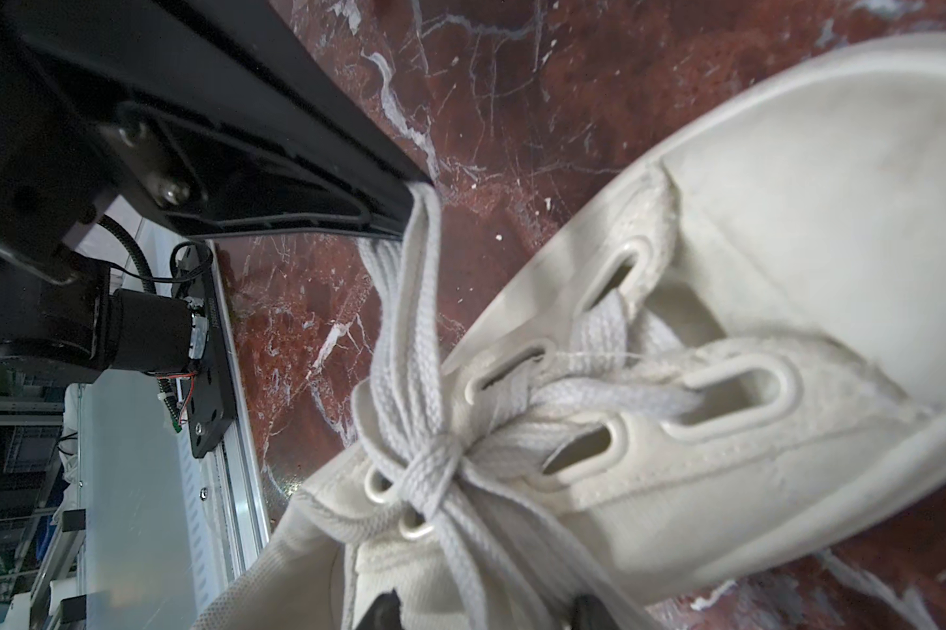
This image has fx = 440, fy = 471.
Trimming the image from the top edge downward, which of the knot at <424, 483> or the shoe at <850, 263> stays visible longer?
the knot
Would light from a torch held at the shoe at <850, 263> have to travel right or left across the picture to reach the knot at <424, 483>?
left
